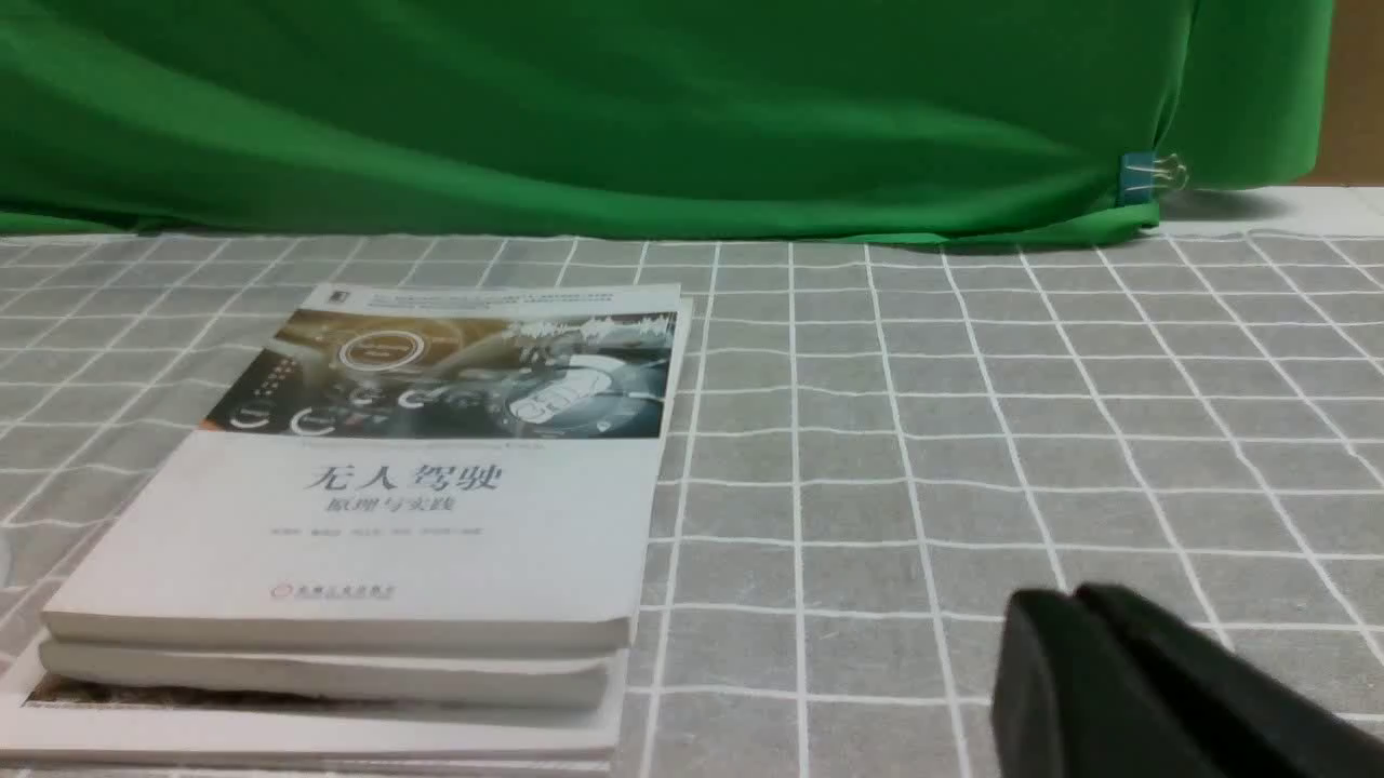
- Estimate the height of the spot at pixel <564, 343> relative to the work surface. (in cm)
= 3.4
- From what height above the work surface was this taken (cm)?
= 24.0
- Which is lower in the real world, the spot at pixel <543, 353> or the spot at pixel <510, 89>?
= spot at pixel <543, 353>
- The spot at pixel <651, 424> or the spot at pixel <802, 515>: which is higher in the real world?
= spot at pixel <651, 424>
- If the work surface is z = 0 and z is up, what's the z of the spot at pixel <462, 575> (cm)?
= 3.2
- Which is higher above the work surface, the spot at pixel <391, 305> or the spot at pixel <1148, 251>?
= spot at pixel <391, 305>
